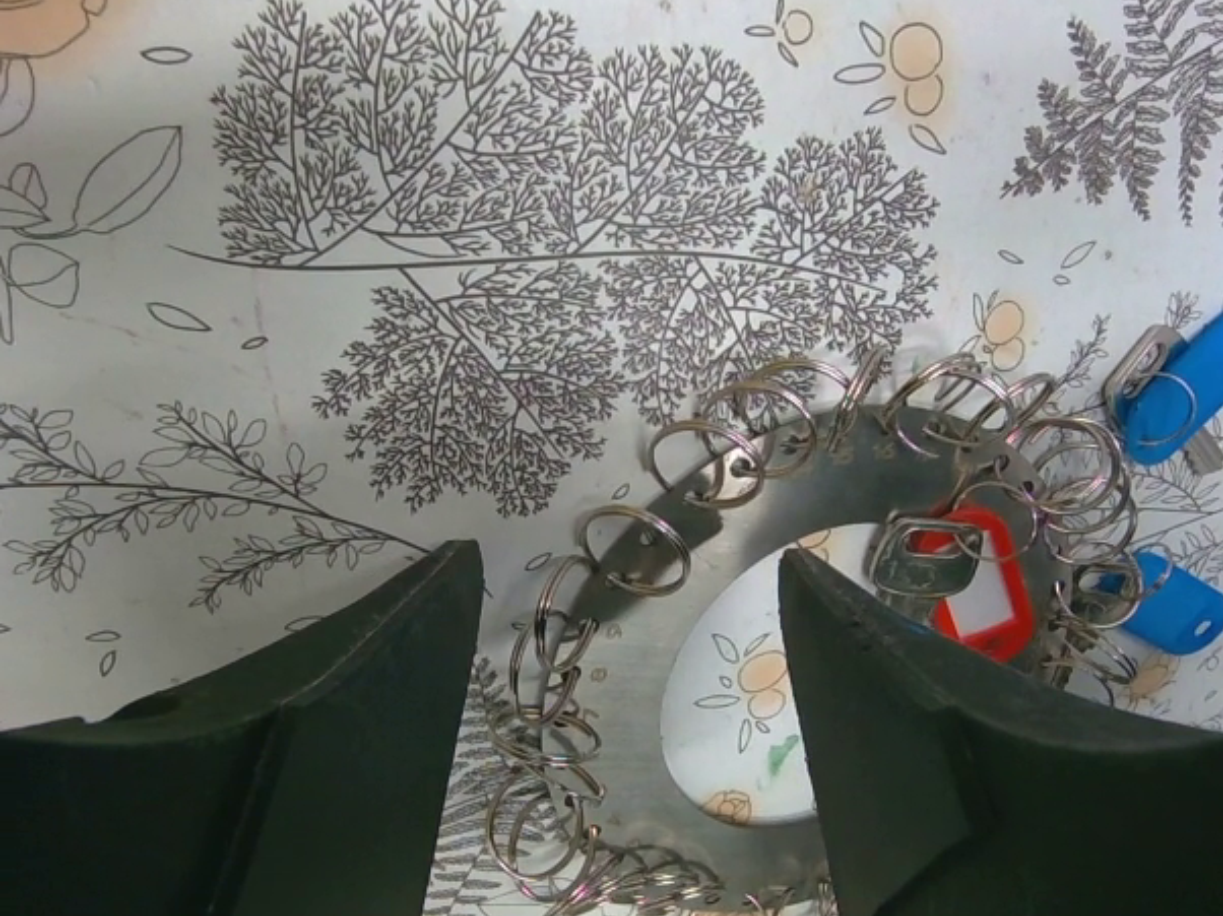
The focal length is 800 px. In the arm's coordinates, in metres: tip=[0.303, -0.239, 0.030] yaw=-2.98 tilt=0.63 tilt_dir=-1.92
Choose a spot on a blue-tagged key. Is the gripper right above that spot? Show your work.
Blue-tagged key: at (1221, 358)
Spot straight below the gripper: (607, 536)
Offset right in the picture ≈ 0.153 m
Offset up in the picture ≈ 0.029 m
Picture right, in the arm's axes = (cos(yaw), sin(yaw)) = (cos(-2.98), sin(-2.98)) = (-0.987, -0.161)
Picture up, in the arm's axes = (-sin(yaw), cos(yaw)) = (0.161, -0.987)
Move = offset right × picture right + offset up × picture up = 0.153 × (-0.987, -0.161) + 0.029 × (0.161, -0.987) = (-0.146, -0.053) m
New position = tip + move = (0.303, -0.239) + (-0.146, -0.053) = (0.157, -0.292) m
Distance to move = √((-0.146)² + (-0.053)²) = 0.155 m
Lined up (within 0.02 m)? 0.155 ≥ 0.02, so no
